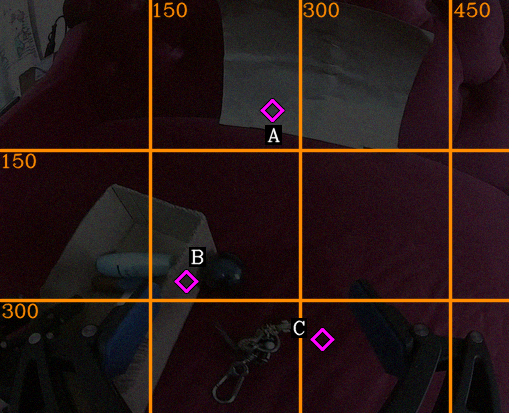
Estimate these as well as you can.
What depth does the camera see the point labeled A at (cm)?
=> 35.5 cm
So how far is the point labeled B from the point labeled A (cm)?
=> 29.7 cm
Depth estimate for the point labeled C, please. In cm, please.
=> 17.5 cm
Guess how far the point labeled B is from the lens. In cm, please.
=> 17.2 cm
